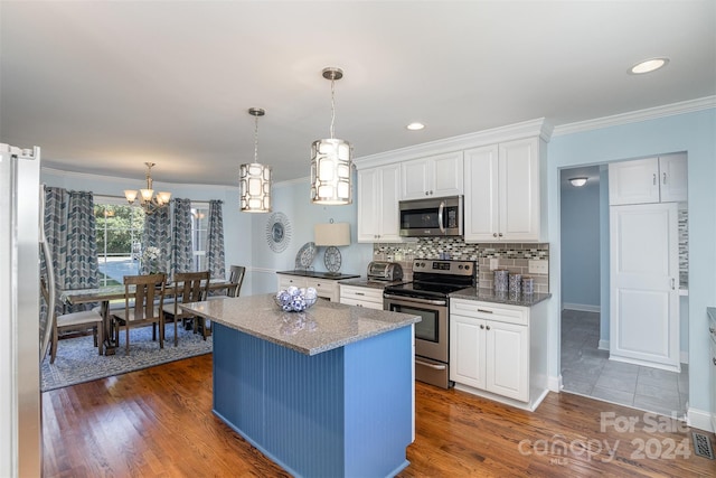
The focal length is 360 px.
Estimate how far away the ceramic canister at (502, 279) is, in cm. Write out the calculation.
Edges: (501, 269), (501, 292)
Physical size: about 22.4 cm
Size in the image = 292 - 269 = 23 px
Distance from the camera = focal length * physical size / size in the image = 360 * 22.4 / 23 = 350.6 cm
